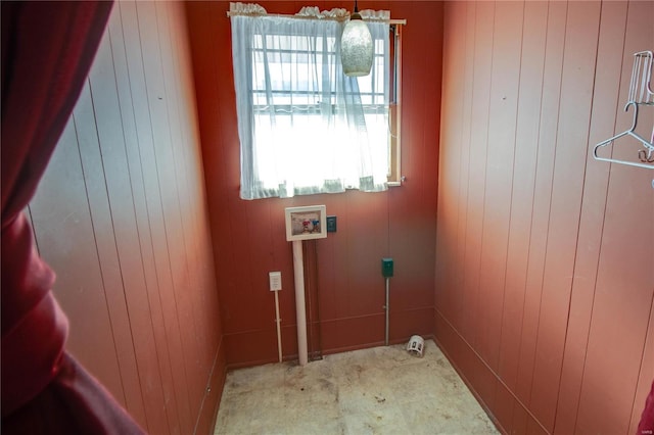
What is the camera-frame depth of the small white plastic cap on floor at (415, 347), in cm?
263.9
